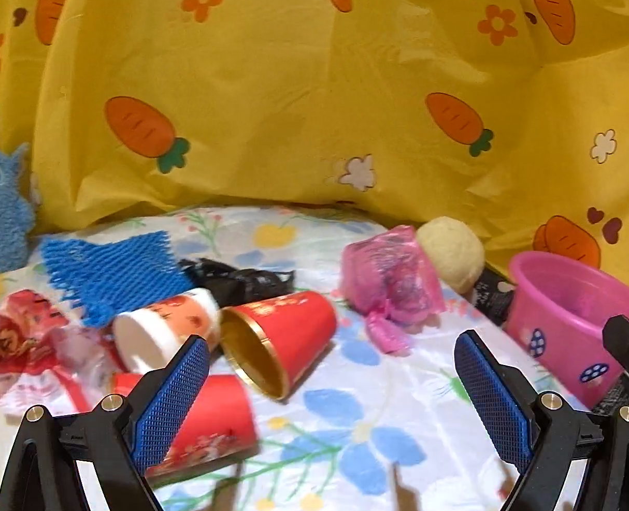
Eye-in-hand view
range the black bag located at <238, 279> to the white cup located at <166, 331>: 10.0 cm
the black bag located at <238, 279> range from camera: 28.9 cm
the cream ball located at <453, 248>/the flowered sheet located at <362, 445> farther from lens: the cream ball
